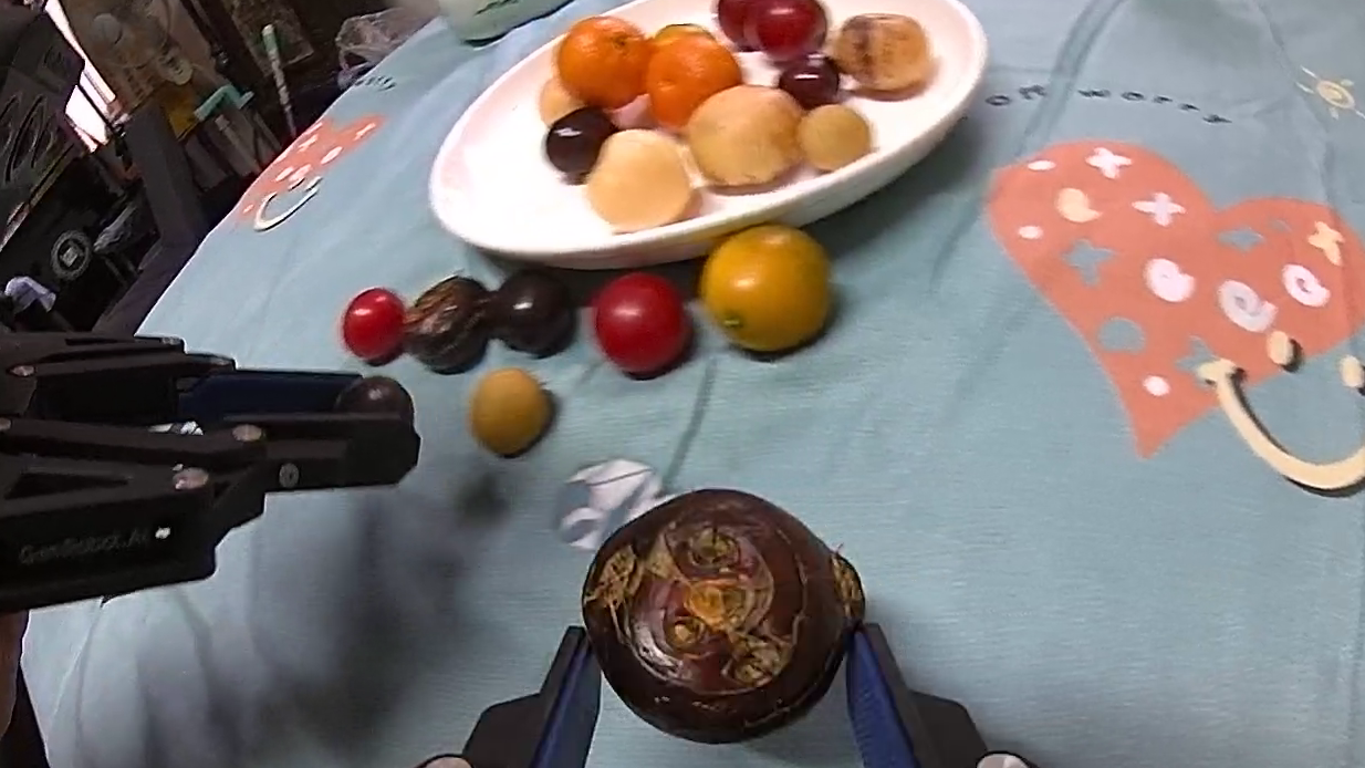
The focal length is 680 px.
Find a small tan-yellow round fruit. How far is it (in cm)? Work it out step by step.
Location: (512, 411)
Edges: (478, 441), (538, 381)
Span in pixels = √((538 - 478)² + (441 - 381)²) = 85 px
Actual span ≈ 2.7 cm
Depth = focal length · actual span / span in pixels = 680 · 2.7 / 85 = 21.6 cm
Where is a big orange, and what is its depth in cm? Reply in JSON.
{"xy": [690, 65], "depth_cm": 24.2}
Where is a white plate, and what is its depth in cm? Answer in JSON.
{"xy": [500, 195], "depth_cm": 28.5}
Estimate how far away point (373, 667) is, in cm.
18.4
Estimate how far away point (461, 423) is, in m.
0.227
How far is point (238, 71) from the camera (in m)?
1.283
